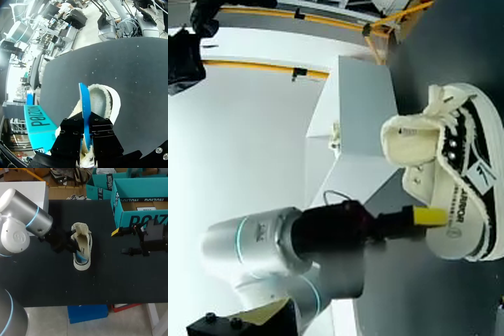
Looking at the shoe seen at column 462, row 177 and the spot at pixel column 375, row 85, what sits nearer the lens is the shoe seen at column 462, row 177.
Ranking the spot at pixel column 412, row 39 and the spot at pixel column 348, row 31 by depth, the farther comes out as the spot at pixel column 348, row 31.
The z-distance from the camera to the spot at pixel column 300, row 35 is 7 feet.
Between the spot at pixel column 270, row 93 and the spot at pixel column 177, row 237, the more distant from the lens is the spot at pixel column 270, row 93.
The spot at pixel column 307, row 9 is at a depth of 7 feet.
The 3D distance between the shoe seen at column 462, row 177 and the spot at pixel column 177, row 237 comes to 6 feet.
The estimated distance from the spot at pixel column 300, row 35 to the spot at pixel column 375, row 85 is 6 feet.
